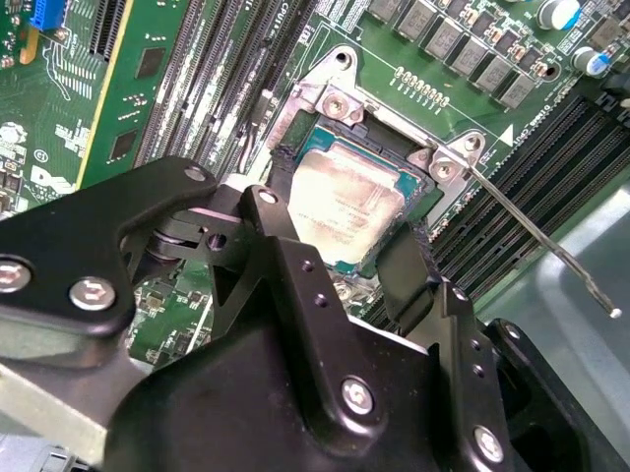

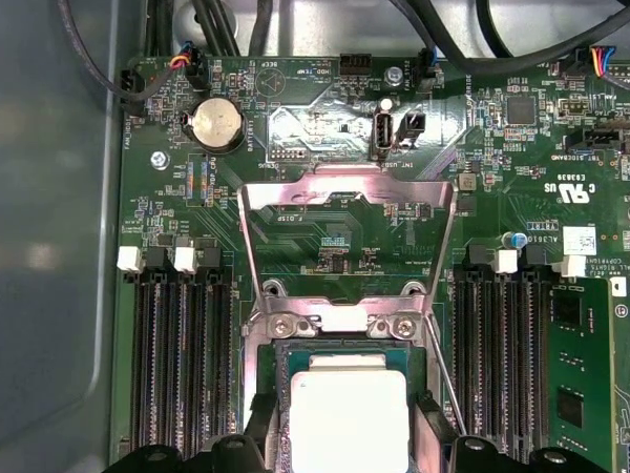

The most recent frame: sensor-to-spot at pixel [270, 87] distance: 17.1 cm.
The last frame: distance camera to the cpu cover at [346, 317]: 15.7 cm.
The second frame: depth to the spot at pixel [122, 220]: 16.8 cm.
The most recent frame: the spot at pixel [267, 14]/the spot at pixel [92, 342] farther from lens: The spot at pixel [267, 14].
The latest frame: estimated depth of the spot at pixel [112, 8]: 16.5 cm.
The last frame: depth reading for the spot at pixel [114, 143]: 16.8 cm.
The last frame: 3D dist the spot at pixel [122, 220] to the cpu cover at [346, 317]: 9.7 cm.
